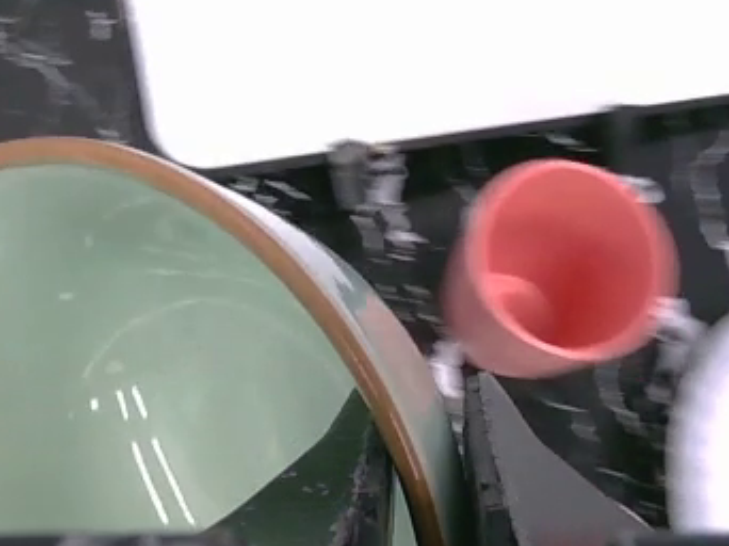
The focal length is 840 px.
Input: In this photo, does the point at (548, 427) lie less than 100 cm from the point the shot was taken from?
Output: yes
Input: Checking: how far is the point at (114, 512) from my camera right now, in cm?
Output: Somewhere near 18.0 cm.
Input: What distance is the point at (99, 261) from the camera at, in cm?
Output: About 16.4 cm from the camera.
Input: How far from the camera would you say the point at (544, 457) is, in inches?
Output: That's 4.0 in.
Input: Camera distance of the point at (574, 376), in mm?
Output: Around 411 mm.
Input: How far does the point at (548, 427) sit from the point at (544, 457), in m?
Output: Somewhere around 0.313 m.
